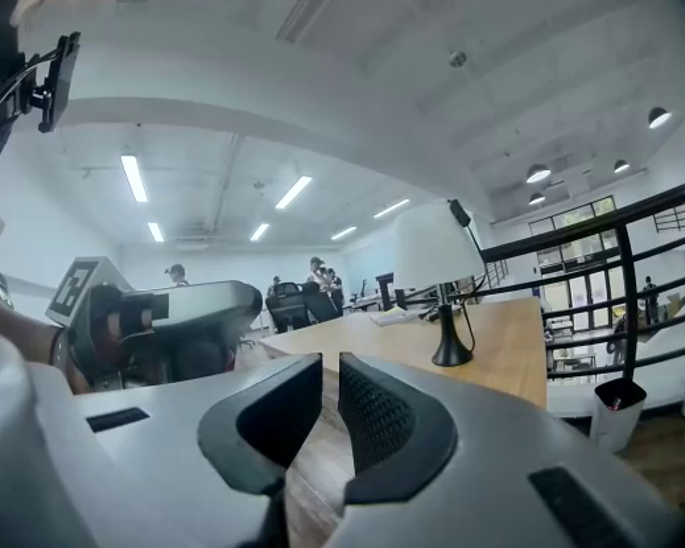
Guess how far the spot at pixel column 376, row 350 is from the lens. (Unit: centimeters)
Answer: 64.8 cm.
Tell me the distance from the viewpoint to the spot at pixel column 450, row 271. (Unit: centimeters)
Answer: The camera is 36.2 cm from the spot at pixel column 450, row 271.
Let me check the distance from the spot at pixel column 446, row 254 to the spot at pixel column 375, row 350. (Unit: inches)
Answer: Looks like 16.3 in.
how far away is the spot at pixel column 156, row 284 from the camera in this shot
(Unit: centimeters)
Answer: The spot at pixel column 156, row 284 sits about 435.7 cm away.
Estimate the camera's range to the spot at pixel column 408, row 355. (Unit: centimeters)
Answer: Roughly 54.7 cm.
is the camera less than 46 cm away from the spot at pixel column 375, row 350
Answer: No
